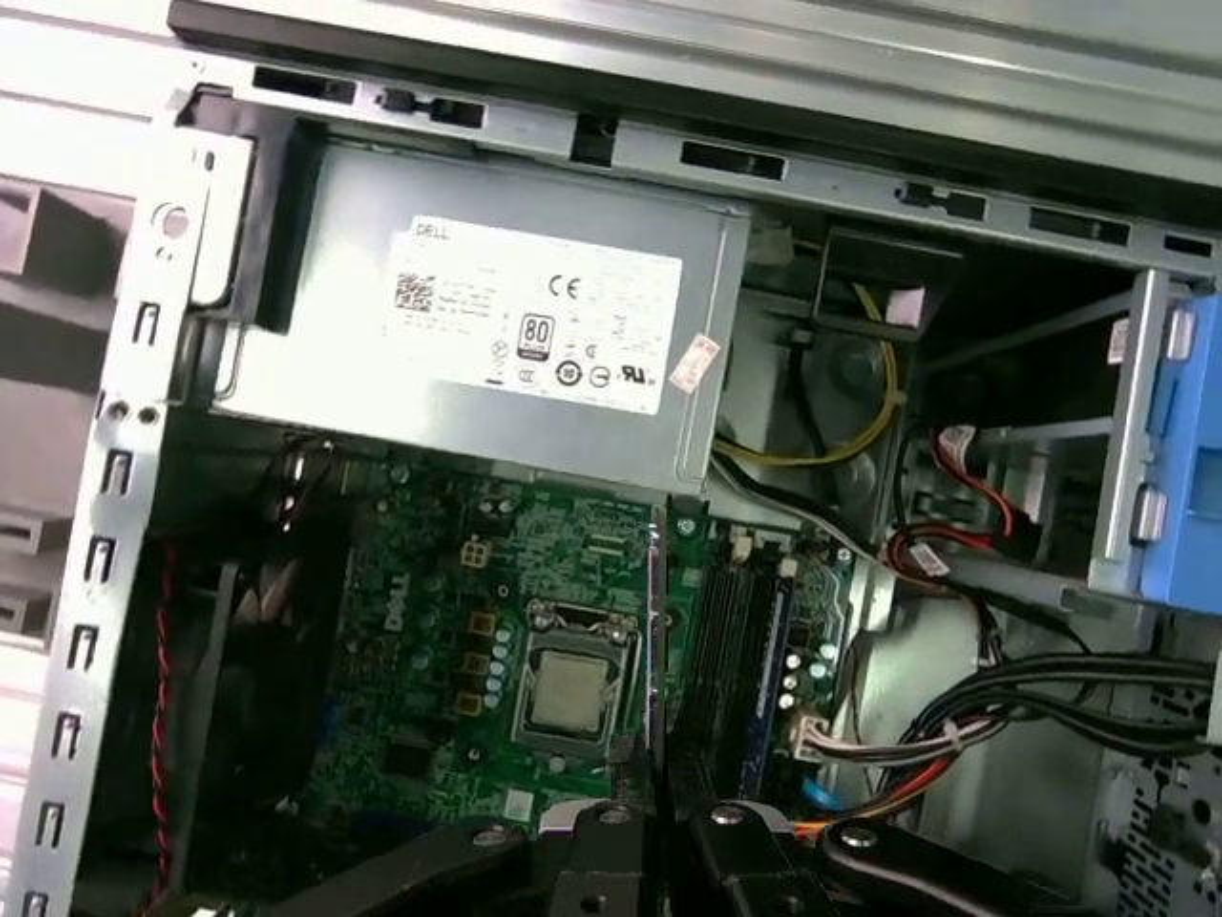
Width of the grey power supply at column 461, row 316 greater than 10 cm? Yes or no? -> no
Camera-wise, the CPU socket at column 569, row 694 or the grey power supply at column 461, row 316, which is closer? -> the grey power supply
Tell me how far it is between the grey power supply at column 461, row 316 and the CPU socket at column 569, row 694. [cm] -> around 19.6 cm
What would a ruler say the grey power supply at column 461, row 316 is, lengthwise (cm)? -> around 11.4 cm
